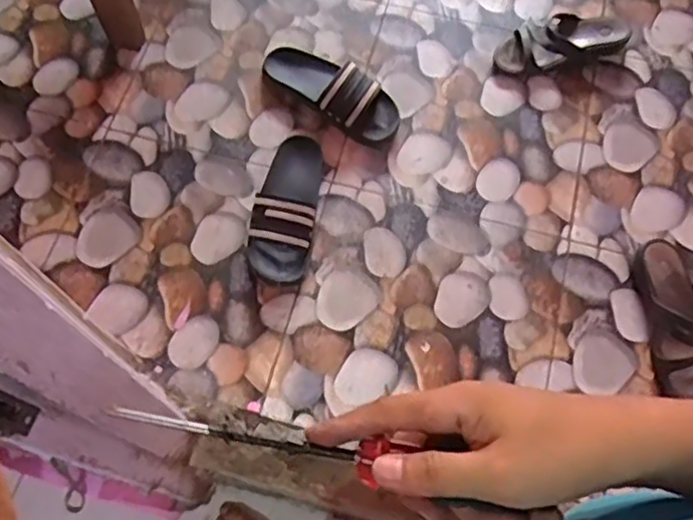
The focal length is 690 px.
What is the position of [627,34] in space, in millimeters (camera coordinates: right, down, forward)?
(490, -394, 1199)

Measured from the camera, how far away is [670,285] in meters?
1.05

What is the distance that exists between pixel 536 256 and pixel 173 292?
0.58 meters

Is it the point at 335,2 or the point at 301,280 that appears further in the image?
the point at 335,2

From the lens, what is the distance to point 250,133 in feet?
3.86

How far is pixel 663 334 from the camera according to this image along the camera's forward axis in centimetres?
101.3

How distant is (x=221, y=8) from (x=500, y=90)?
0.54 m

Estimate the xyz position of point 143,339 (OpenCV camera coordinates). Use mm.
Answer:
(-305, 120, 1031)

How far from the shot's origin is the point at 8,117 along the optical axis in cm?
118.4

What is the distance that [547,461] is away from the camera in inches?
12.84

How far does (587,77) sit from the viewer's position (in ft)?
4.04

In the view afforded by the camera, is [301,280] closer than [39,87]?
Yes

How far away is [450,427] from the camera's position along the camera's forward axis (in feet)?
1.17

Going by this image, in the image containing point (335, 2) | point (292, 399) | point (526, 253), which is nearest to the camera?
point (292, 399)

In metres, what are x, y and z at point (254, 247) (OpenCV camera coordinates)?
(-0.143, -0.020, 1.071)

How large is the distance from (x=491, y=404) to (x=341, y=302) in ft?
2.39

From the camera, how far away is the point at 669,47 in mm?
1256

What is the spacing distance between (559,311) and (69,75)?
0.93 metres

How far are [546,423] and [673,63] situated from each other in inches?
44.42

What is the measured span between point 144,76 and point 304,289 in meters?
0.50

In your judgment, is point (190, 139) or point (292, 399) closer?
point (292, 399)

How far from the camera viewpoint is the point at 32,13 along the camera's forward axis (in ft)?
4.16

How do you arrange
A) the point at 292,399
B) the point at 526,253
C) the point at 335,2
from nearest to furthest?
the point at 292,399, the point at 526,253, the point at 335,2
